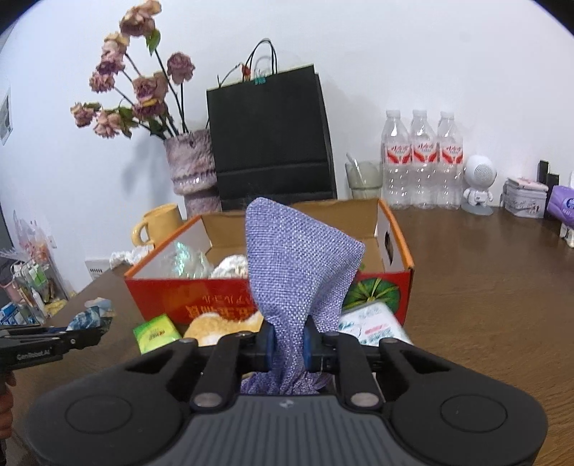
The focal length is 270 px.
- depth check: point (x=473, y=385) vs point (x=201, y=353), which is farther
Answer in a sentence.
- In terms of distance to the camera, between point (x=473, y=385) and point (x=201, y=353) the larger belongs to point (x=201, y=353).
- depth check: point (x=137, y=211) vs point (x=375, y=209), which is farther
Answer in a sentence.
- In terms of distance to the camera, between point (x=137, y=211) and point (x=375, y=209) the larger belongs to point (x=137, y=211).
- depth check: point (x=308, y=261) vs point (x=294, y=101), which is farther
Answer in a sentence.
- In terms of distance to the camera, between point (x=308, y=261) and point (x=294, y=101) the larger belongs to point (x=294, y=101).
- Would you say point (x=343, y=269) sits under 32 cm away from the camera?
- Yes
- Any idea how far point (x=201, y=353) is from point (x=308, y=261) in cm? Answer in a sentence.
- The real-world distance between point (x=201, y=353) and point (x=308, y=261) is approximately 6.5 cm.
